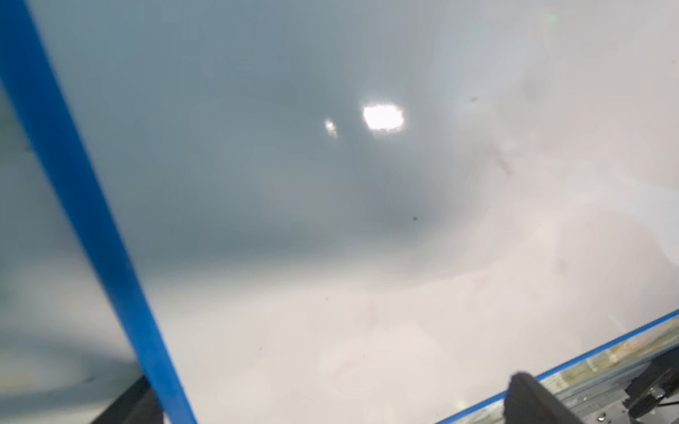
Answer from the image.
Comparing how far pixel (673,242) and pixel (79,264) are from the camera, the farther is pixel (673,242).
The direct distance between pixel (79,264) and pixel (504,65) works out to 88 mm.
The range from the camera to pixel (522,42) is 75 mm.
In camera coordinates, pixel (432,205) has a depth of 95 mm.
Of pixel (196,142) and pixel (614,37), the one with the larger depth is pixel (614,37).
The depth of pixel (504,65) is 77 mm.
